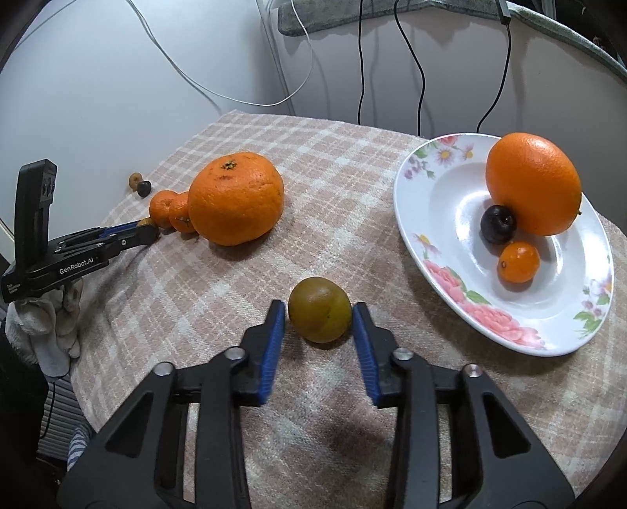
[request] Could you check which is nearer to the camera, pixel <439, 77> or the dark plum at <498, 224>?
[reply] the dark plum at <498, 224>
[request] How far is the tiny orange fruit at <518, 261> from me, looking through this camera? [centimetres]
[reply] 9.9 cm
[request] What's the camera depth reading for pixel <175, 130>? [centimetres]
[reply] 33.8 cm
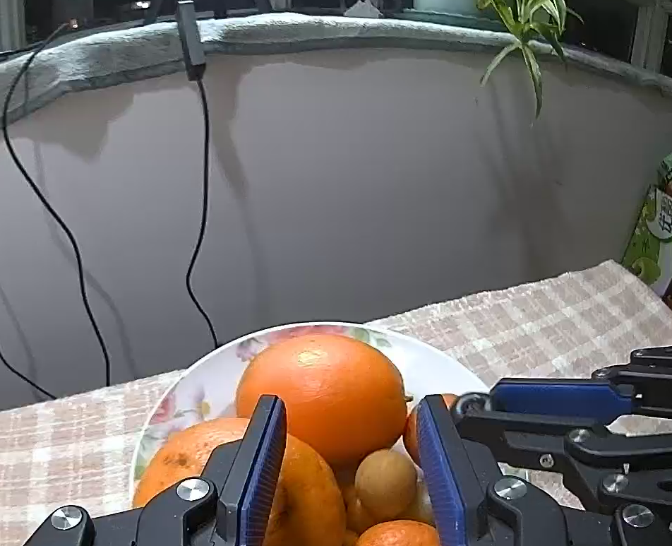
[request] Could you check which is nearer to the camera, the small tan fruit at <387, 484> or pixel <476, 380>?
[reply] the small tan fruit at <387, 484>
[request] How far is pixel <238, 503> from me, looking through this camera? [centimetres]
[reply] 7.5 cm
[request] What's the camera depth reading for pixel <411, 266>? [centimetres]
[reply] 52.9 cm
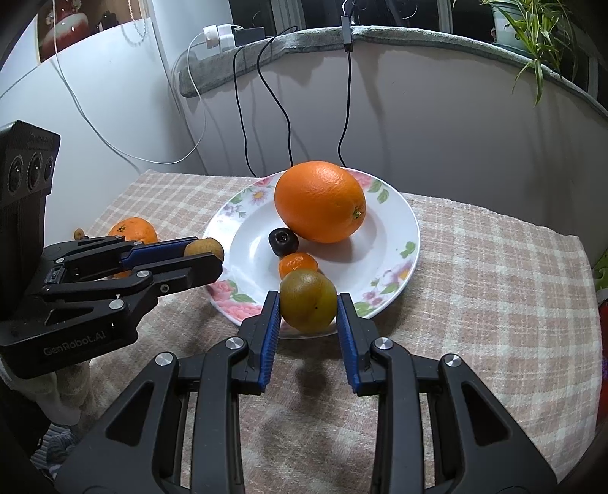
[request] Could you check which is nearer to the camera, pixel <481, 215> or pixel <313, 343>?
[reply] pixel <313, 343>
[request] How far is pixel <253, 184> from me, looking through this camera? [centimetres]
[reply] 23.5 cm
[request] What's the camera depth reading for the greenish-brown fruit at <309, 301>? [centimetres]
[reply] 10.8 cm
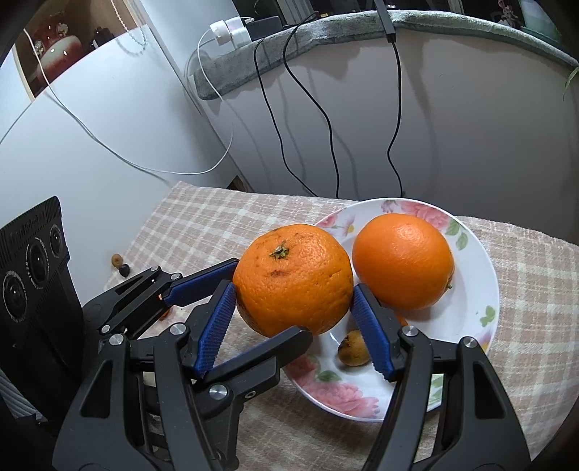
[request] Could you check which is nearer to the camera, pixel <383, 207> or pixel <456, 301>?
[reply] pixel <456, 301>
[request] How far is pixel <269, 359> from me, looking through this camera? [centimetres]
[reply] 8.0 cm
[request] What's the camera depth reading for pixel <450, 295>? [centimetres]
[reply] 13.8 cm
